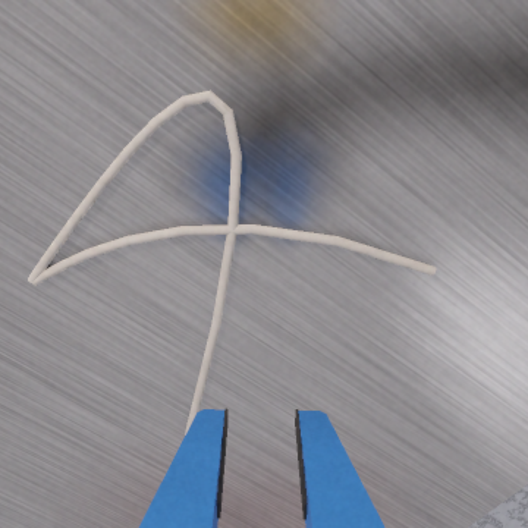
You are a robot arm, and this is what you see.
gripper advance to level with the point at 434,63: 60 millimetres
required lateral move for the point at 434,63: Right
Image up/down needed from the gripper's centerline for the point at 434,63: Up
